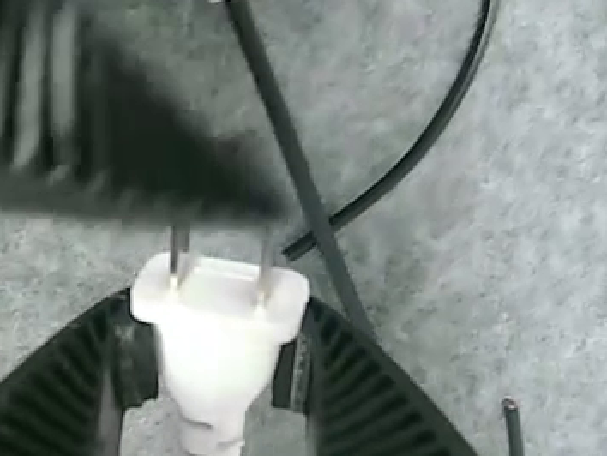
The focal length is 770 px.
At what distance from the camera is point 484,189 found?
0.232m

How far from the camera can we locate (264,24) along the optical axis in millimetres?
197

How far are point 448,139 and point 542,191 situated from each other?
0.038 metres

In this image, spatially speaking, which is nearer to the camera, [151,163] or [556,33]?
[151,163]

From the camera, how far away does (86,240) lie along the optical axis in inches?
7.69

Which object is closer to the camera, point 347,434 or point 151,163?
point 151,163

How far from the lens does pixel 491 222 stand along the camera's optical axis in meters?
0.236

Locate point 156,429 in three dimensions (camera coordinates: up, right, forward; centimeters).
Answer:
(-5.6, -4.1, 21.7)

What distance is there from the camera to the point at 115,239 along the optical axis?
198 millimetres

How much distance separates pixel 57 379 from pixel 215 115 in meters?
0.109

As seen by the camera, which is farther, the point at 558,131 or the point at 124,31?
the point at 558,131

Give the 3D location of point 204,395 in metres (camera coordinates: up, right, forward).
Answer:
(-0.025, -0.015, 0.117)

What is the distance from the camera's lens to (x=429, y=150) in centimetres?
22.2

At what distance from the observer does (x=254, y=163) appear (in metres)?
0.206

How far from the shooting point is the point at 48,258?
19.3 cm

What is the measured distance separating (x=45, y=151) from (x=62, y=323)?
0.482 feet

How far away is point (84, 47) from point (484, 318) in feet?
0.654
